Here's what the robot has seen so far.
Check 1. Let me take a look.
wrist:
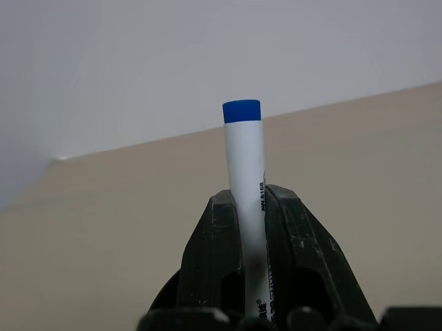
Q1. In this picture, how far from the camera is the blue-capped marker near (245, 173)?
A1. ~88 millimetres

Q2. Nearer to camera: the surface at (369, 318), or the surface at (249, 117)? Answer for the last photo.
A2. the surface at (369, 318)

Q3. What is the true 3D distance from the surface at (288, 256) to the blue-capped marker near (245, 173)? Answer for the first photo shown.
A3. ~32 millimetres

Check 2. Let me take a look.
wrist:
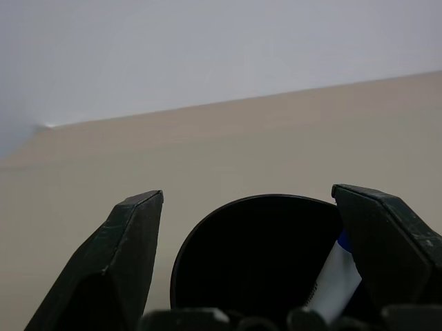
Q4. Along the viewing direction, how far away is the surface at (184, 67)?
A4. ~626 millimetres

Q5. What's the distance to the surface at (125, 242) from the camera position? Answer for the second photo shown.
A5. ~65 millimetres

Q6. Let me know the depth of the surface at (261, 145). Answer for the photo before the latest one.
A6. ~90 millimetres

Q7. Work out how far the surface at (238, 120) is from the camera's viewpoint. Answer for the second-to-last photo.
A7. ~87 millimetres

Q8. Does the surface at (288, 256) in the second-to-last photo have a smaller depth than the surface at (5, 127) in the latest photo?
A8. yes

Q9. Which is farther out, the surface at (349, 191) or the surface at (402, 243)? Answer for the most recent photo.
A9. the surface at (349, 191)

